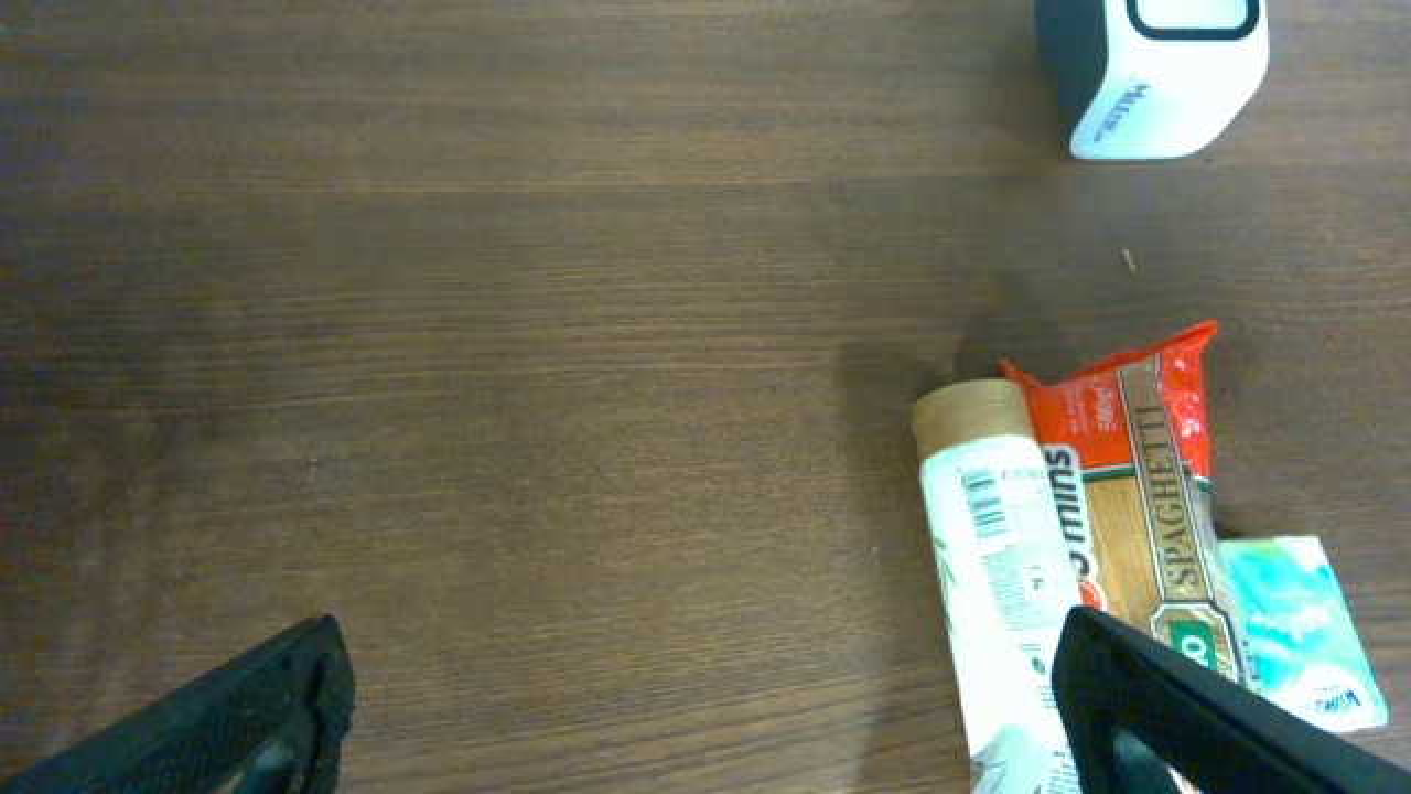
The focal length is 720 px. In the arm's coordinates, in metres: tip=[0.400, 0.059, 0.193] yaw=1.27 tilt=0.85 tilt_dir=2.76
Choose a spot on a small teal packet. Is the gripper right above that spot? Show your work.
Small teal packet: pixel (1306, 647)
Where the gripper would land: (660, 677)
Offset right in the picture: about 0.257 m
Offset up in the picture: about 0.013 m
Picture right, in the arm's axes = (cos(yaw), sin(yaw)) = (cos(1.27), sin(1.27)) = (0.296, 0.955)
Picture up, in the arm's axes = (-sin(yaw), cos(yaw)) = (-0.955, 0.296)
Move = offset right * picture right + offset up * picture up = 0.257 * (0.296, 0.955) + 0.013 * (-0.955, 0.296) = (0.064, 0.249) m
Goal = tip + move = (0.400, 0.059) + (0.064, 0.249) = (0.464, 0.308) m
Length of the move = sqrt(0.064^2 + 0.249^2) = 0.257 m
Lined up (within 0.02 m)? 0.257 >= 0.02, so no
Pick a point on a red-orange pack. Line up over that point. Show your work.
Red-orange pack: pixel (1118, 417)
Where the gripper would land: (660, 677)
Offset right in the picture: about 0.184 m
Offset up in the picture: about 0.100 m
Picture right, in the arm's axes = (cos(yaw), sin(yaw)) = (cos(1.27), sin(1.27)) = (0.296, 0.955)
Picture up, in the arm's axes = (-sin(yaw), cos(yaw)) = (-0.955, 0.296)
Move = offset right * picture right + offset up * picture up = 0.184 * (0.296, 0.955) + 0.100 * (-0.955, 0.296) = (-0.041, 0.205) m
Goal = tip + move = (0.400, 0.059) + (-0.041, 0.205) = (0.359, 0.264) m
Length of the move = sqrt((-0.041)^2 + 0.205^2) = 0.209 m
Lined up to begin with (within 0.02 m)? 0.209 >= 0.02, so no
